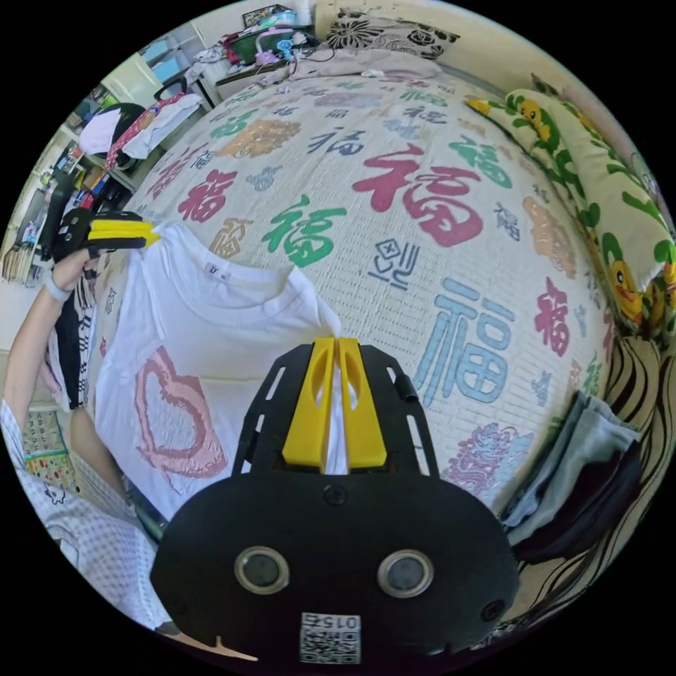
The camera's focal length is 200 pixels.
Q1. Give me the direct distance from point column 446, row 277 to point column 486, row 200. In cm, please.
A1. 21.5 centimeters

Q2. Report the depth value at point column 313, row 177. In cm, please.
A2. 27.0 centimeters

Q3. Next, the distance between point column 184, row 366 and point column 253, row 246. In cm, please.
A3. 22.2 centimeters

